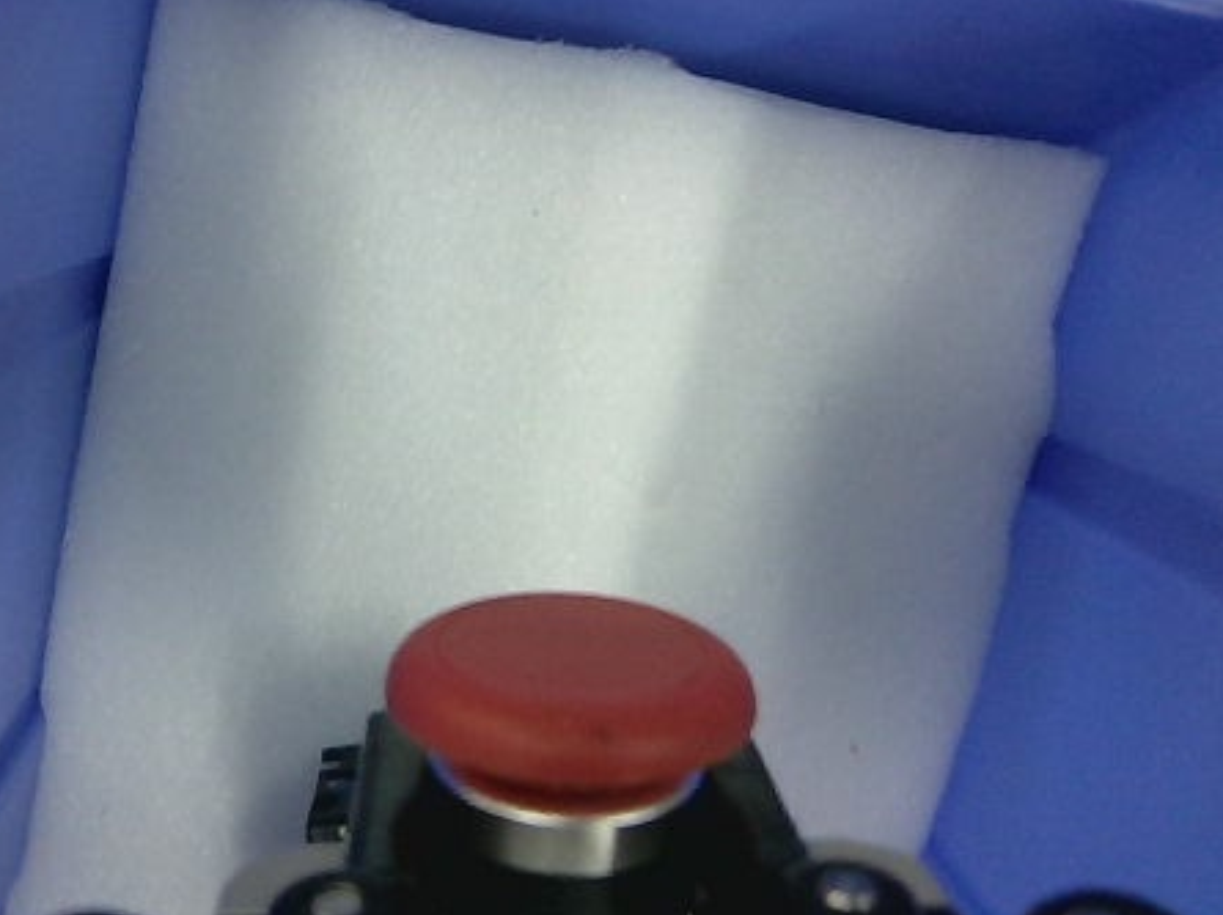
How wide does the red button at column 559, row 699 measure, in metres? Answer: Maybe 0.039m.
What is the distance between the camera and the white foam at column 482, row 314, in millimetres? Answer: I'd say 231mm.
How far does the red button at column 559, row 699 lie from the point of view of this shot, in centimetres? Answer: I'd say 12.9cm.
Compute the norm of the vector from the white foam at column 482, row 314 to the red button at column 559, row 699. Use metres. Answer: Somewhere around 0.110m.
